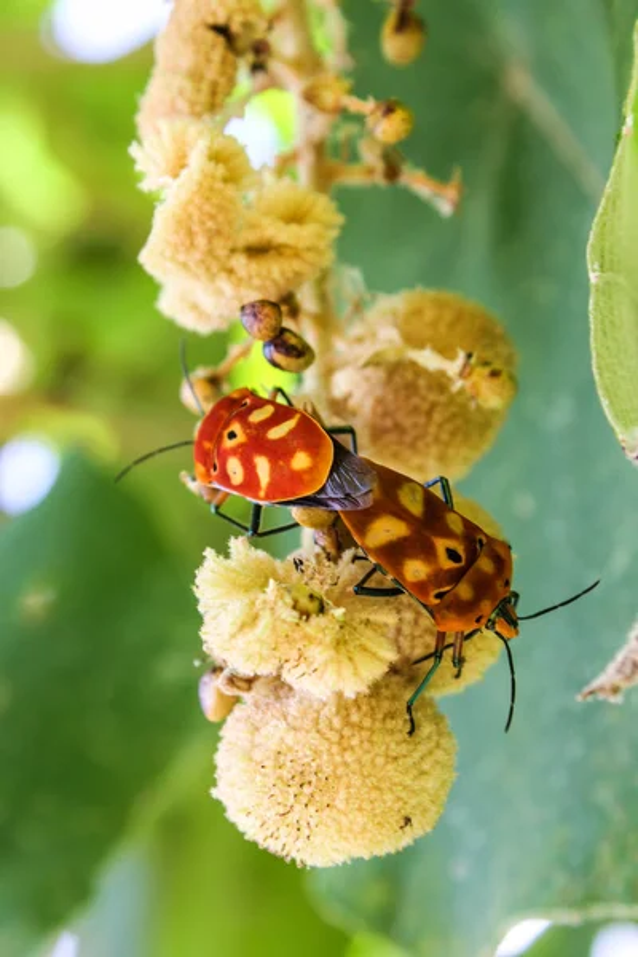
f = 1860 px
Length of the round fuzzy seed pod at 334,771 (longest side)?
0.8 inches

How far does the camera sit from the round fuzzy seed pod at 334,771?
6.5 inches

